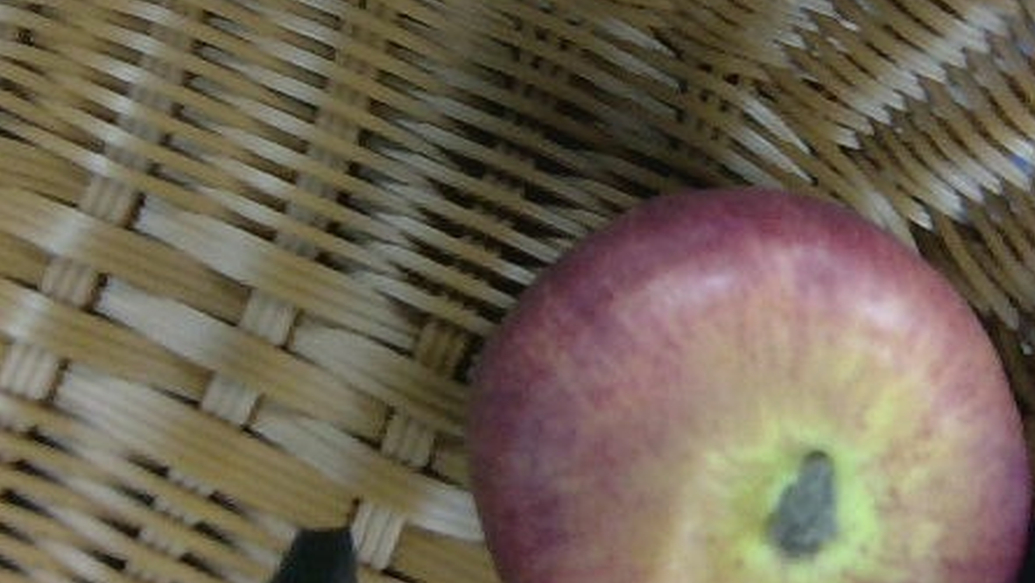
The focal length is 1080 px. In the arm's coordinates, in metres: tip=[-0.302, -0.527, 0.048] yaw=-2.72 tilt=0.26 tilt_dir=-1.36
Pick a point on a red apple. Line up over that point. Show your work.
Red apple: pixel (751, 467)
Spot straight below the gripper: (679, 552)
Error right in the picture ≈ 0.007 m
Error up in the picture ≈ 0.016 m
Picture right, in the arm's axes = (cos(yaw), sin(yaw)) = (cos(-2.72), sin(-2.72)) = (-0.912, -0.409)
Picture up, in the arm's axes = (-sin(yaw), cos(yaw)) = (0.409, -0.912)
Move = error right × picture right + error up × picture up = 0.007 × (-0.912, -0.409) + 0.016 × (0.409, -0.912) = (0.000, -0.017) m
Target = tip + move = (-0.302, -0.527) + (0.000, -0.017) = (-0.302, -0.544) m
Distance to move = √(0.000² + (-0.017)²) = 0.017 m
Already lined up (within 0.02 m)? 0.017 < 0.02, so yes
